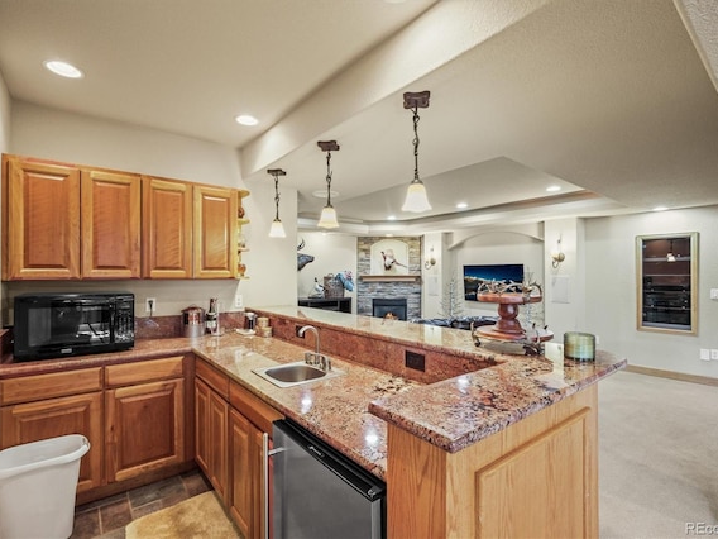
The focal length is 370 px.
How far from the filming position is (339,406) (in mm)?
1505

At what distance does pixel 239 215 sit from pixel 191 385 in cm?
142

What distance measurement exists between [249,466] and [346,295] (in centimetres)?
658

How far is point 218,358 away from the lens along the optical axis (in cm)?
233

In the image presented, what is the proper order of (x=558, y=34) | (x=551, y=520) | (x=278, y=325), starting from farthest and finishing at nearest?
(x=278, y=325) > (x=558, y=34) > (x=551, y=520)

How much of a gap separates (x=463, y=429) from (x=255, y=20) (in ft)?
6.19

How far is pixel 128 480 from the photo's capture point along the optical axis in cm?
245

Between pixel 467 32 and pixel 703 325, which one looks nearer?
pixel 467 32

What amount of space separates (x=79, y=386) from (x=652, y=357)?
6796 mm

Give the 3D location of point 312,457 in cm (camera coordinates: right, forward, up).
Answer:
(-16, 126, -64)

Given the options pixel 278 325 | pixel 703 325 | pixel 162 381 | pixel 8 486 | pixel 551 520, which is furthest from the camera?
pixel 703 325

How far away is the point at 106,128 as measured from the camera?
9.33ft

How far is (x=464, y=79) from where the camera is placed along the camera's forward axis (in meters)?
1.75

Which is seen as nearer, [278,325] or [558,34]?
[558,34]

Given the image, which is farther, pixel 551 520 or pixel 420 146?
pixel 420 146

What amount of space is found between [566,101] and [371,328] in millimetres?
1695

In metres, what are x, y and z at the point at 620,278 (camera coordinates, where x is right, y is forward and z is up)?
(4.05, 5.67, -0.15)

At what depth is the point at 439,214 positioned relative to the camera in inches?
287

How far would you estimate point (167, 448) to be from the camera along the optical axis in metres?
2.55

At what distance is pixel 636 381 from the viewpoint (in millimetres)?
5003

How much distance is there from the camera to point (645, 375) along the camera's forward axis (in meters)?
5.35

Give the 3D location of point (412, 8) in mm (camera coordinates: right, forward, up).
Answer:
(234, 1601, 1136)

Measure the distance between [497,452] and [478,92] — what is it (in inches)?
66.4
